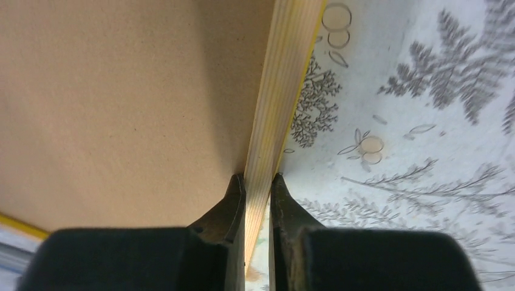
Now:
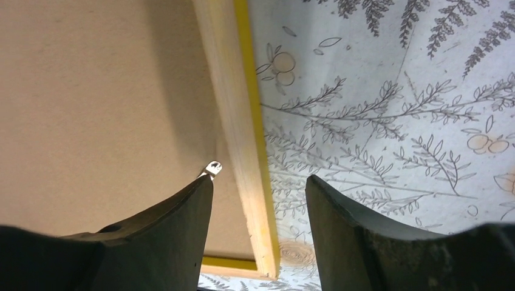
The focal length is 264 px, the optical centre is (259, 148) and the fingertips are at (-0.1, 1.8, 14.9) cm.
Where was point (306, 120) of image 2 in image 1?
[391, 193]
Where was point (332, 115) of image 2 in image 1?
[420, 190]
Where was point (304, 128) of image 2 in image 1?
[388, 200]
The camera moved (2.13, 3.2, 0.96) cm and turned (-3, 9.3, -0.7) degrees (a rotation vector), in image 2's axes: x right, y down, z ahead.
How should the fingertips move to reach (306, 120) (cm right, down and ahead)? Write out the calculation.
In image 1: (391, 193)
Lens distortion: small
Without the rotation = (391, 193) rotated by (3, -9.3, 0.7) degrees = (340, 178)
Parallax in y = 178 - 120 = 58 px
Pixels from centre = 178 - 148 = 30 px
Depth = (focal length * move down - pixels from centre * move ahead) / parallax = (264 * 3.2 - 30 * 0.96) / 58 = (844.8 - 28.8) / 58 = 816 / 58 = 14.1 cm
Right of the camera = (x - centre x) * depth / focal length = (306 - 259) * 14.1 / 264 = 2.5 cm
Down from the camera = (y - centre y) * depth / focal length = (120 - 148) * 14.1 / 264 = -1.5 cm
From the fingertips = (right, down, depth) - fingertips = (2.5, -1.5, 14.1) - (-0.1, 1.8, 14.9) = (2.6, -3.3, -0.8) cm
If I closed now, would that point be between the fingertips? no
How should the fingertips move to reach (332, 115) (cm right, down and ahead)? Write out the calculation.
In image 1: (420, 190)
Lens distortion: small
Without the rotation = (420, 190) rotated by (3, -9.3, 0.7) degrees = (365, 175)
Parallax in y = 175 - 115 = 60 px
Pixels from centre = 175 - 148 = 27 px
Depth = (focal length * move down - pixels from centre * move ahead) / parallax = (264 * 3.2 - 27 * 0.96) / 60 = (844.8 - 25.92) / 60 = 818.88 / 60 = 13.6 cm
Right of the camera = (x - centre x) * depth / focal length = (332 - 259) * 13.6 / 264 = 3.8 cm
Down from the camera = (y - centre y) * depth / focal length = (115 - 148) * 13.6 / 264 = -1.7 cm
From the fingertips = (right, down, depth) - fingertips = (3.8, -1.7, 13.6) - (-0.1, 1.8, 14.9) = (3.9, -3.5, -1.3) cm
If I closed now, would that point be between the fingertips? no
